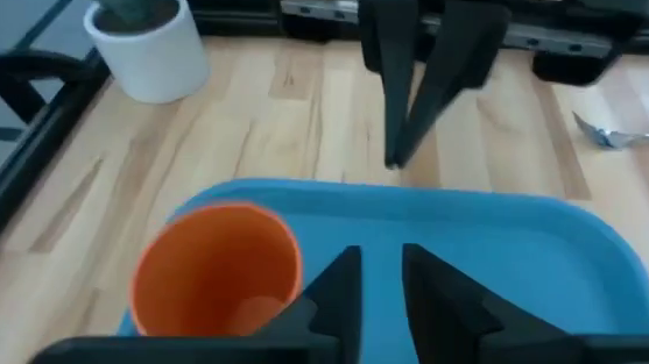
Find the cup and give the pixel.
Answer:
(218,268)

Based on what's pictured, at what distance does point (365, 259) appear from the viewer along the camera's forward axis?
0.278 m

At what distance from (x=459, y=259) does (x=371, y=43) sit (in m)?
0.169

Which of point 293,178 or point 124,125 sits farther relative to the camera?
point 124,125

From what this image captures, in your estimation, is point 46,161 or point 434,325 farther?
point 46,161

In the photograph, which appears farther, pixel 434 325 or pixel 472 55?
pixel 472 55

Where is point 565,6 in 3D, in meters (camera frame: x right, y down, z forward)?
(0.111, -0.081, 0.170)

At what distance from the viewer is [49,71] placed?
0.375 m

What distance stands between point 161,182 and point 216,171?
4.6cm

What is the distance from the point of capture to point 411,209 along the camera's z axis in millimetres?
295

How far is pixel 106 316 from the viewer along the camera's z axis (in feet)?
0.868

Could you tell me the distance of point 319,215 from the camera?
0.988 ft

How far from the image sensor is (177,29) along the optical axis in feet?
1.158

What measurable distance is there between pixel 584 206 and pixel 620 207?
3.0 cm

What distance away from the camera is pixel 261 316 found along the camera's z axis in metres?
0.252

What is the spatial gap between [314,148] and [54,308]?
22.8cm

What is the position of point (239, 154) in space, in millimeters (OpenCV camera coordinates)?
(-75, -25, 343)

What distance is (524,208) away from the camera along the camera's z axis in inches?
10.92
